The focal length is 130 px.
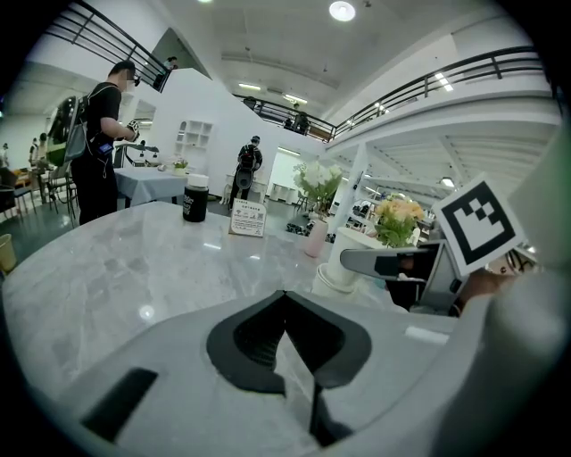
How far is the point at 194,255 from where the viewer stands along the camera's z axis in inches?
10.80

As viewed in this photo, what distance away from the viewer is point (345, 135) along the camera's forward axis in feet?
10.39

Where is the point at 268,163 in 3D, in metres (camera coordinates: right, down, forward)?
(-0.427, -1.575, 3.284)

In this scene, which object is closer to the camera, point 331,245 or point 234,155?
point 331,245

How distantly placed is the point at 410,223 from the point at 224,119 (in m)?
3.94

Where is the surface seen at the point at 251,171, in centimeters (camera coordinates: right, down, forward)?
(-71.4, -110.2, 264.7)

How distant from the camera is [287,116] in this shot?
4.24 m

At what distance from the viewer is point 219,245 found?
0.34m

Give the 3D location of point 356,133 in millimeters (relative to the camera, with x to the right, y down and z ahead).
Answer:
(1718, -2222, 2684)

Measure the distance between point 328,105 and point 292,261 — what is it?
711.6cm

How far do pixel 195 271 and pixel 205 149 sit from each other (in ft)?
11.92

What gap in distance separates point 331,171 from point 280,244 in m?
0.29

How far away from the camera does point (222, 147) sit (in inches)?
111.96

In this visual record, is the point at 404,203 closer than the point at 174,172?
Yes

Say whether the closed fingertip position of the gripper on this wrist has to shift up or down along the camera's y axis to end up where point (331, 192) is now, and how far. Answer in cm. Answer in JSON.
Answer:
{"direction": "up", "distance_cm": 15.3}

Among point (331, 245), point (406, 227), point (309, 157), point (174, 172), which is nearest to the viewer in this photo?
point (406, 227)

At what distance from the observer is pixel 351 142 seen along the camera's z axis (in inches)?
118.45

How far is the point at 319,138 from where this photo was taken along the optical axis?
4575 mm

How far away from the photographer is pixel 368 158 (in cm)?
271.6

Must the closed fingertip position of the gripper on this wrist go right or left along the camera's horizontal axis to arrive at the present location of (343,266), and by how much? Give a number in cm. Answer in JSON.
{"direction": "right", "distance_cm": 6.8}

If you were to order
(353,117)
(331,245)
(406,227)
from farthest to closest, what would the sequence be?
(353,117)
(331,245)
(406,227)

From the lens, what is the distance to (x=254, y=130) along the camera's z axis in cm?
292.4

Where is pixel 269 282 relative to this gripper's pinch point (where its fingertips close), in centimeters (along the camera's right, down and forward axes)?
(-4.2, 7.3, 17.0)

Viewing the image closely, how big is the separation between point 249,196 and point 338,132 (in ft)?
13.46

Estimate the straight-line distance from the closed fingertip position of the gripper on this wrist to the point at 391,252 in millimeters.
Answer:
103

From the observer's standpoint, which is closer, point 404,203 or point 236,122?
point 404,203

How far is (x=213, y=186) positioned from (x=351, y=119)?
476.0 cm
